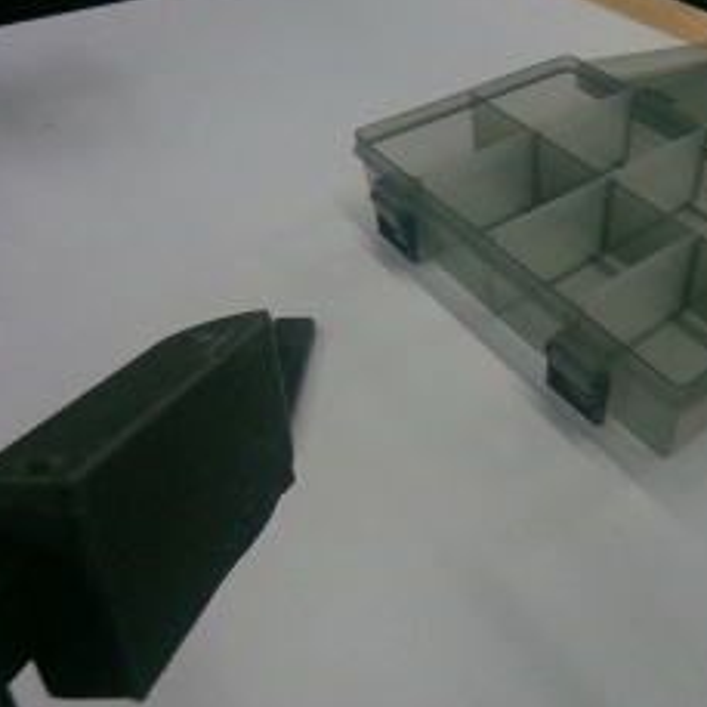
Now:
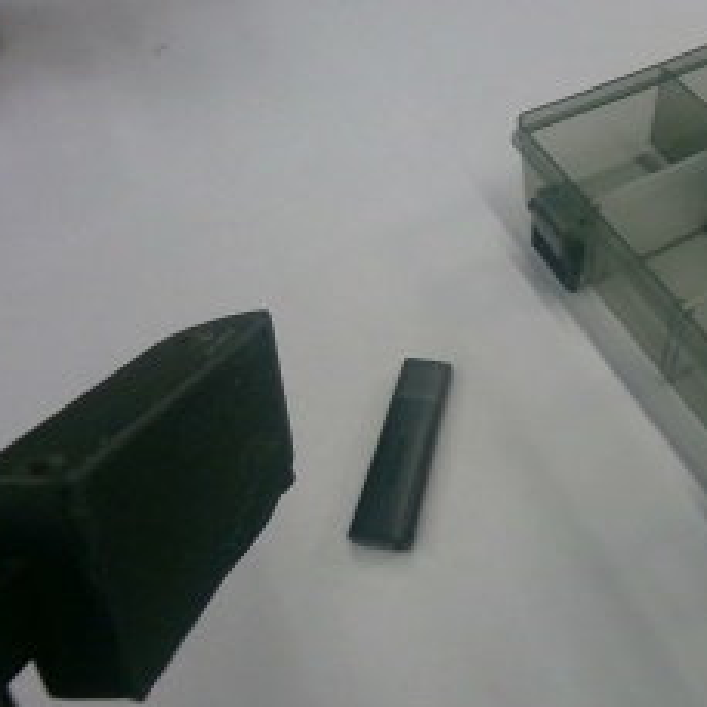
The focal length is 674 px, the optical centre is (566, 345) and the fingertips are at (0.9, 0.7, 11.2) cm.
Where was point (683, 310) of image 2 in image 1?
[486, 237]
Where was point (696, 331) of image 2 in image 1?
[497, 250]
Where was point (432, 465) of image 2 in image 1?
[300, 393]
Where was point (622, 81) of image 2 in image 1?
[440, 103]
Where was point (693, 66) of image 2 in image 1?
[499, 92]
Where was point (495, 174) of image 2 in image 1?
[350, 190]
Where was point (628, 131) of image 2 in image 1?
[454, 143]
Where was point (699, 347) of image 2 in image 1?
[502, 263]
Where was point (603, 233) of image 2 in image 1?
[428, 201]
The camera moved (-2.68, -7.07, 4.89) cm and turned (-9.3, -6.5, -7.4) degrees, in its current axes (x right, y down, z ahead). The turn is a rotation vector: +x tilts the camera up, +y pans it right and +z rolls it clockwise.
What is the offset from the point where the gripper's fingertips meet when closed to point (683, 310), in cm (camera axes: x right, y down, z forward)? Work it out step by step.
Same point in image 1: (486, 237)
Lens distortion: small
Corrected for the turn = (486, 237) rotated by (9.3, 6.5, 7.4) degrees = (583, 117)
Shift in y = 117 − 310 = -193 px
Pixels from centre = 117 − 345 = -228 px
Depth = (focal length × move down − pixels from centre × move ahead) / shift = (674 × (-7.07) − (-228) × 4.89) / (-193) = (-4765.18 − (-1114.92)) / (-193) = -3650.26 / (-193) = 18.9 cm
Right of the camera = (x − centre x) × depth / focal length = (683 − 566) × 18.9 / 674 = 3.3 cm
Down from the camera = (y − centre y) × depth / focal length = (310 − 345) × 18.9 / 674 = -1.0 cm
Offset = (right, down, depth) − fingertips = (3.3, -1.0, 18.9) − (0.9, 0.7, 11.2) = (2.4, -1.7, 7.7) cm
Between the fingers? no
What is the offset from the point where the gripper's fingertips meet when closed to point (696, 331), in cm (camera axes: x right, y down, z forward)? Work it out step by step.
Same point in image 1: (497, 250)
Lens distortion: small
Corrected for the turn = (497, 250) rotated by (9.3, 6.5, 7.4) degrees = (593, 132)
Shift in y = 132 − 331 = -199 px
Pixels from centre = 132 − 345 = -213 px
Depth = (focal length × move down − pixels from centre × move ahead) / shift = (674 × (-7.07) − (-213) × 4.89) / (-199) = (-4765.18 − (-1041.57)) / (-199) = -3723.61 / (-199) = 18.7 cm
Right of the camera = (x − centre x) × depth / focal length = (696 − 566) × 18.7 / 674 = 3.6 cm
Down from the camera = (y − centre y) × depth / focal length = (331 − 345) × 18.7 / 674 = -0.4 cm
Offset = (right, down, depth) − fingertips = (3.6, -0.4, 18.7) − (0.9, 0.7, 11.2) = (2.7, -1.1, 7.5) cm
Between the fingers? no
